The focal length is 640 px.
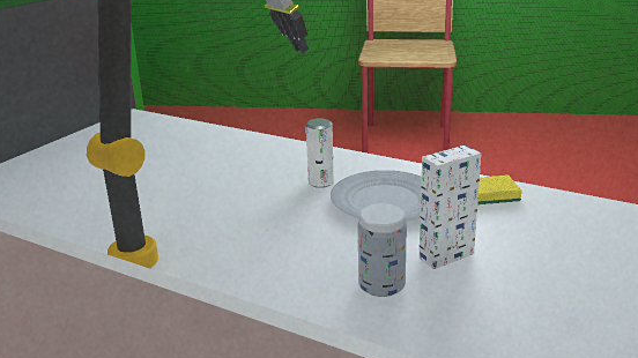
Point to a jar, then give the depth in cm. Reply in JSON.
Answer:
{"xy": [381, 250], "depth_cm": 91.8}

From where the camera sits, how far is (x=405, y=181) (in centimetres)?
128.6

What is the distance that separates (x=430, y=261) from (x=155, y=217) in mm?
524

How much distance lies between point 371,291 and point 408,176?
1.310 ft

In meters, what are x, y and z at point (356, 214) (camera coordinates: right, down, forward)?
(0.070, 0.064, 1.163)

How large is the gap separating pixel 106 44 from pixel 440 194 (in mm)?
538

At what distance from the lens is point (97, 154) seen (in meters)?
0.964

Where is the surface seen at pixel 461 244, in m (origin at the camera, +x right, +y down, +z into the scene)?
(0.232, 0.106, 1.029)

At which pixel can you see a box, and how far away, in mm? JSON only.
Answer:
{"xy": [449, 206], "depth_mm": 982}

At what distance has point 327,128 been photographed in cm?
124.2

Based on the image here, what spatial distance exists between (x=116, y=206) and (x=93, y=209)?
0.906 feet

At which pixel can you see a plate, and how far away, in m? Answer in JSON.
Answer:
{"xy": [378, 191], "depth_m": 1.265}

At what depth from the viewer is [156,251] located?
1063 millimetres

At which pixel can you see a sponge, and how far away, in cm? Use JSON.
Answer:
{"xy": [498, 189], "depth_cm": 120.6}

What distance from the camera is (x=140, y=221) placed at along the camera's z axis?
3.387ft

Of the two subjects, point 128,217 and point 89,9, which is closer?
point 128,217

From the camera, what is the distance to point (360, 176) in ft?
4.287

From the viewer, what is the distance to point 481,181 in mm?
1240

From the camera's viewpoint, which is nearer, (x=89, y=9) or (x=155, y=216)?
(x=155, y=216)

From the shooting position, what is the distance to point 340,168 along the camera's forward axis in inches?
54.31
